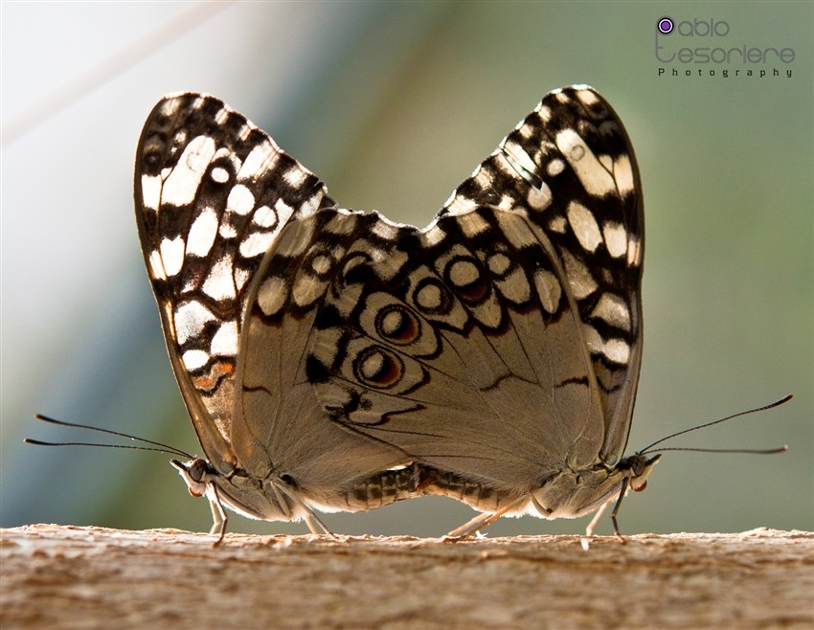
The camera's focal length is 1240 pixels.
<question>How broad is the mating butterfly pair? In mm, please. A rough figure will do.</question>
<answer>47mm.</answer>
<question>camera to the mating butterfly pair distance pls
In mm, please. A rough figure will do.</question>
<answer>120mm.</answer>
